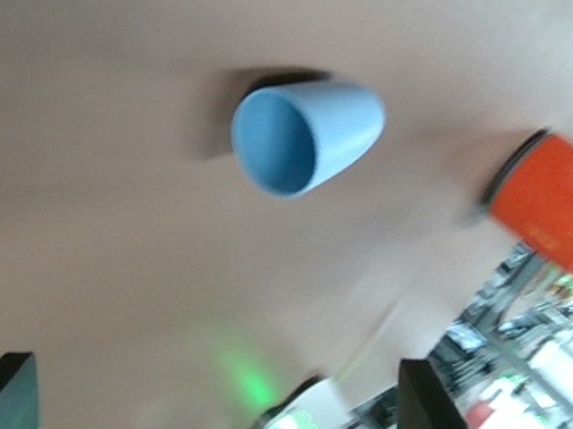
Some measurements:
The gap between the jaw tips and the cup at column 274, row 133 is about 306 millimeters.
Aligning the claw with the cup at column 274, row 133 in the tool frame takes 23 millimeters to the right and 56 millimeters up.
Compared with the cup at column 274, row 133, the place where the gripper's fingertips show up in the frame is lower.
